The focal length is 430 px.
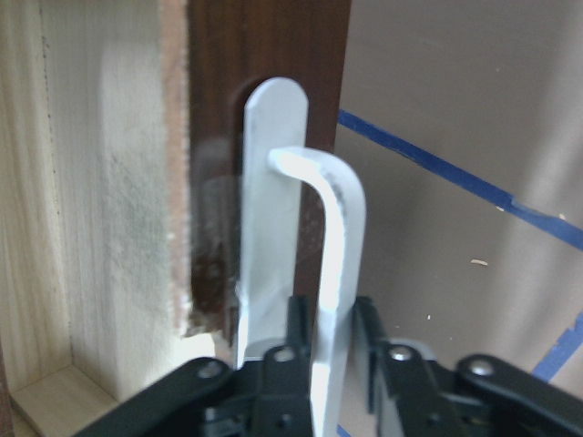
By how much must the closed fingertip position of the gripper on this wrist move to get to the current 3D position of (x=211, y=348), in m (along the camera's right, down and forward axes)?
(-0.060, 0.035, 0.080)

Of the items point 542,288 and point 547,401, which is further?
point 542,288

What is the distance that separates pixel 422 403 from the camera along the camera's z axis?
0.084 metres

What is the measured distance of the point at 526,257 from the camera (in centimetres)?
23.9

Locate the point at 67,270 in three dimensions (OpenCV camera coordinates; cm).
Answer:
(-18.6, 4.4, 34.3)

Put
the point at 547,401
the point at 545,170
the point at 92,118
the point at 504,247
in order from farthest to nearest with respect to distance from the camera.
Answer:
the point at 92,118, the point at 504,247, the point at 545,170, the point at 547,401

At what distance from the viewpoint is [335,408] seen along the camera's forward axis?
0.529 ft

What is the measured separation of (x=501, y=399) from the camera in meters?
0.094

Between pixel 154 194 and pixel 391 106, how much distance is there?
154mm

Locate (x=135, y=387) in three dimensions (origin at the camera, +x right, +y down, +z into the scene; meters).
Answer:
(-0.118, 0.123, 0.307)

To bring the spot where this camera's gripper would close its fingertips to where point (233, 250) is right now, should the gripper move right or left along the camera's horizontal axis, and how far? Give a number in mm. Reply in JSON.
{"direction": "left", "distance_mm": 33}

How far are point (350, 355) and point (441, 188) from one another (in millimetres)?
116

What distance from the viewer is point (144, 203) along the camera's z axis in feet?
0.810

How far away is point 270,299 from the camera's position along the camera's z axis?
0.157m

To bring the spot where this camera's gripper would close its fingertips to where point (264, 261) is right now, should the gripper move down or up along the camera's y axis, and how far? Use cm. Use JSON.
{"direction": "up", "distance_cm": 2.3}

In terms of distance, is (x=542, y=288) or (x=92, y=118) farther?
(x=92, y=118)

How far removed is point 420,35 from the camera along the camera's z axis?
9.85 inches

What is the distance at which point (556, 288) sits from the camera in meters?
0.232

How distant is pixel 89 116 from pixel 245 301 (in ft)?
0.616

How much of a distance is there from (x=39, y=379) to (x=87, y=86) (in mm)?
254

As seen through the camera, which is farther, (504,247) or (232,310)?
(504,247)

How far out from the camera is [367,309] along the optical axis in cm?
14.1

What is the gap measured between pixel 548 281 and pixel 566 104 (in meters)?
0.095

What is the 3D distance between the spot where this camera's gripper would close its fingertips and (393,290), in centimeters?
15.1

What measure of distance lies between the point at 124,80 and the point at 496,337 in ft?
0.865

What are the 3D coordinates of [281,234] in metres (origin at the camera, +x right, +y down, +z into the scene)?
(-0.006, 0.006, 0.152)

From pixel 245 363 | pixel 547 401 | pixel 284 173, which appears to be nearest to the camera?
pixel 547 401
